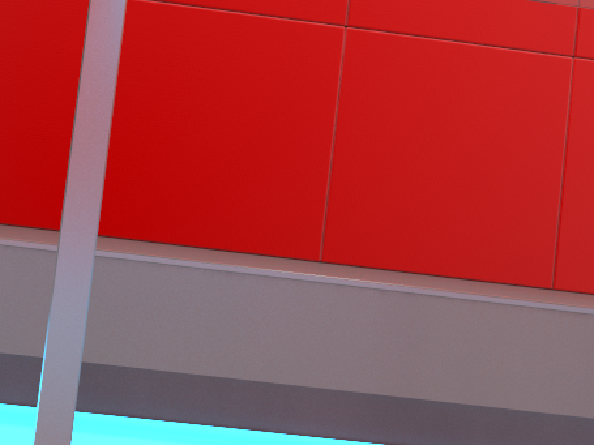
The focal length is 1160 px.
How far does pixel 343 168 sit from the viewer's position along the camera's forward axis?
245 centimetres

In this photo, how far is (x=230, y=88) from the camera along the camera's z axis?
240 centimetres

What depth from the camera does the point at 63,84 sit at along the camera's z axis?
7.67 feet

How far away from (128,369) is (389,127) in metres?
0.93

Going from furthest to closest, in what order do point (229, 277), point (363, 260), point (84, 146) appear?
1. point (363, 260)
2. point (229, 277)
3. point (84, 146)

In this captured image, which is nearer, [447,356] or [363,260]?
[447,356]

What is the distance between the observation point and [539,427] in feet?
6.22

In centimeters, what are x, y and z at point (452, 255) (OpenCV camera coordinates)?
(32, 7, 249)

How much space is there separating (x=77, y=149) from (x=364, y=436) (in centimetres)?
118

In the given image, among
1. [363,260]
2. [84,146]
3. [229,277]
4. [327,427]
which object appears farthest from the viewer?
[363,260]

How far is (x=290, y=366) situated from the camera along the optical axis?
1619 millimetres

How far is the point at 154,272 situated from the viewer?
5.20ft

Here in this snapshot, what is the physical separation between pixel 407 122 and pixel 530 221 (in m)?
0.34

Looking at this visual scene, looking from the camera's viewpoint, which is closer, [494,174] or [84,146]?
[84,146]

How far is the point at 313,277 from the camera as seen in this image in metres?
1.62

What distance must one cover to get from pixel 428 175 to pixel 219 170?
1.46 feet

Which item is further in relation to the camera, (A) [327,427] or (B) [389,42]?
(B) [389,42]

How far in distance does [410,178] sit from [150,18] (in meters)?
0.64

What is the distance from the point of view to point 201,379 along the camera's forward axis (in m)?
1.80

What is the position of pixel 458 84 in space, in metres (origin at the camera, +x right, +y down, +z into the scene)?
(0.34, -0.30, 2.49)

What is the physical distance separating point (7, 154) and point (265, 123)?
0.54 m

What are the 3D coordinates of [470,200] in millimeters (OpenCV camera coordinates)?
(364, -49, 2498)

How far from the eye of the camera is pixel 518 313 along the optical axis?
168 centimetres
